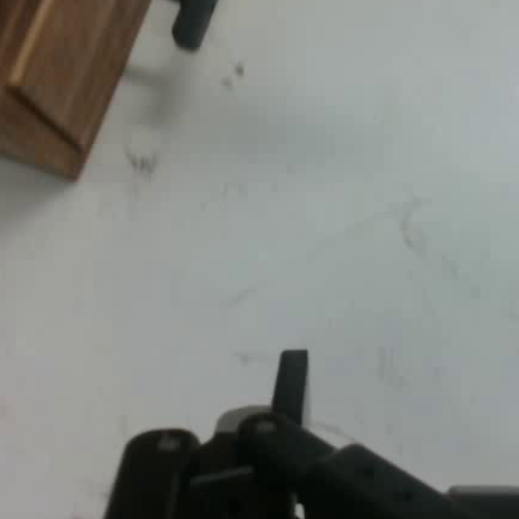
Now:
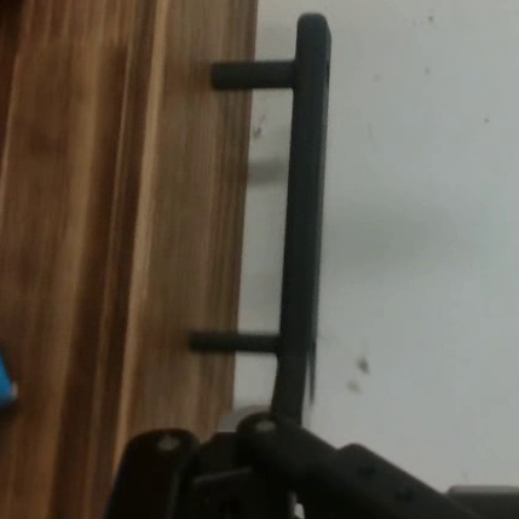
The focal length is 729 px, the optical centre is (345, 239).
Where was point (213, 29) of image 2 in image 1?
out of view
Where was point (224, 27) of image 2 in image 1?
out of view
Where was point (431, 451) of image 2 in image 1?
[266, 147]
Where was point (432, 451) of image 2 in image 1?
[267, 147]
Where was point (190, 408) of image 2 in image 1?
[97, 24]
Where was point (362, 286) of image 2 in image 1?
[252, 18]
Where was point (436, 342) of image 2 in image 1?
[295, 74]
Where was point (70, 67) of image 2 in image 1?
out of view
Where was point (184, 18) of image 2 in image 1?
out of view
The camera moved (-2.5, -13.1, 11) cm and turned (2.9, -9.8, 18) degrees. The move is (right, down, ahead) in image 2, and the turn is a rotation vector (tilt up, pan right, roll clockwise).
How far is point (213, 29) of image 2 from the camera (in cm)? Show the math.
In image 1: out of view, so can't triangulate
Estimated depth ≈ 35.3 cm
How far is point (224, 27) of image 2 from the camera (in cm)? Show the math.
In image 1: out of view, so can't triangulate
Estimated depth ≈ 36.7 cm
